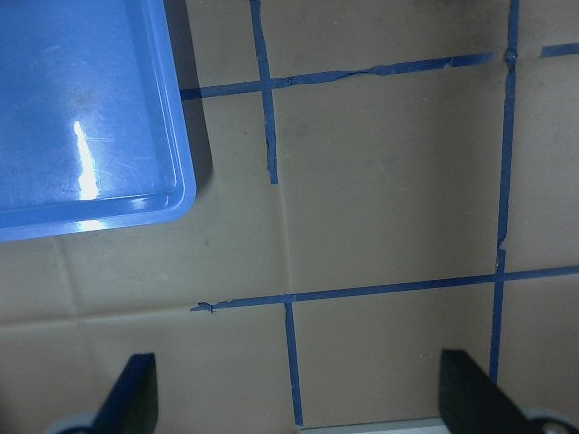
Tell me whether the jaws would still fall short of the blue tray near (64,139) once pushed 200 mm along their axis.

yes

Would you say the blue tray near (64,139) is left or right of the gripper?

To center on the blue tray near (64,139), the arm must translate left.

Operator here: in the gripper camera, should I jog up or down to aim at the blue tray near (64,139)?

The gripper, to aim squarely at the blue tray near (64,139), must move in the image up.

